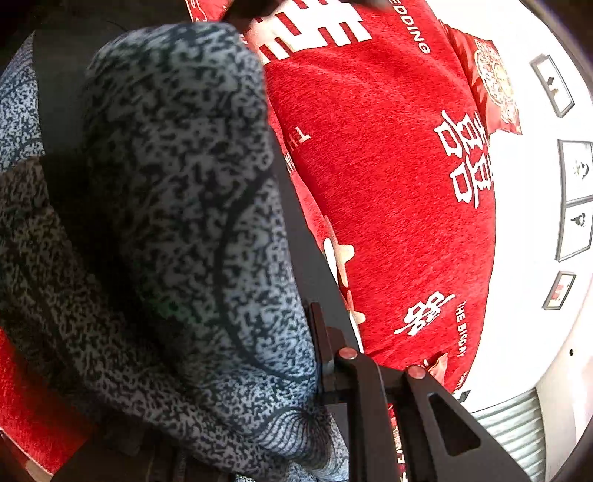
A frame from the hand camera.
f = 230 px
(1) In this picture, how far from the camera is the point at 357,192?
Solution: Close to 43.1 cm.
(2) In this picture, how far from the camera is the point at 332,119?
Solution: Close to 38.2 cm.
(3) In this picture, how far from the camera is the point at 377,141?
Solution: Close to 39.1 cm.
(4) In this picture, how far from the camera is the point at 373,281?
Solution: Close to 51.3 cm.
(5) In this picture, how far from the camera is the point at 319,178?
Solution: Close to 44.2 cm.
